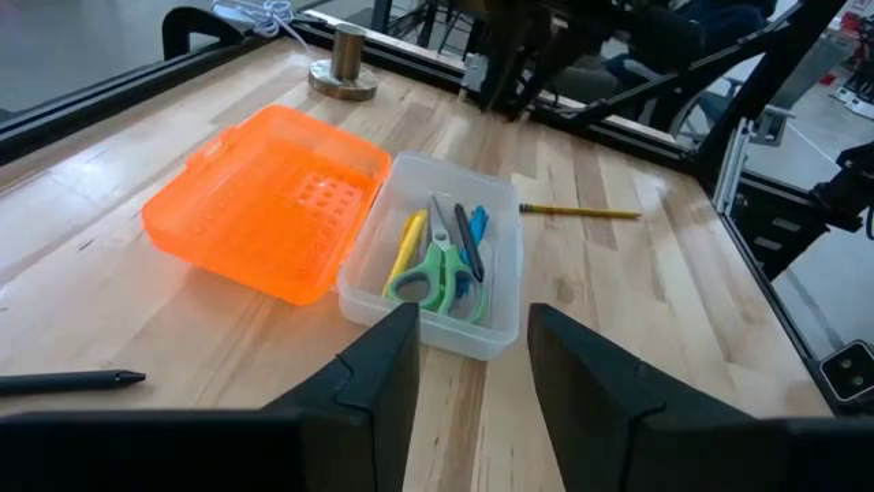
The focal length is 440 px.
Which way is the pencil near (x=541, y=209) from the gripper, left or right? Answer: Right.
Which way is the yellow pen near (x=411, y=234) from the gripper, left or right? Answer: Left.
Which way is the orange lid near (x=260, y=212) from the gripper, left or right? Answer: Left.
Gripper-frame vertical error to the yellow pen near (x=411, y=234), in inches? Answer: Down 2.6 in.
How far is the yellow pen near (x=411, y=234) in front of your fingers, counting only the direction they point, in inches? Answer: 10.8 in.
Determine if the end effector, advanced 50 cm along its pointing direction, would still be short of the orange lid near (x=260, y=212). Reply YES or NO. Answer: NO.
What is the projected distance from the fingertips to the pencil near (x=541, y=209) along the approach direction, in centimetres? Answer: 40.1 cm.
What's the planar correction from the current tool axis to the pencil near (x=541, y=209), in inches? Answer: Right 4.2 in / down 3.0 in.
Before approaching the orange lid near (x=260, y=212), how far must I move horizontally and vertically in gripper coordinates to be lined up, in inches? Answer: Left 6.4 in / down 1.6 in.
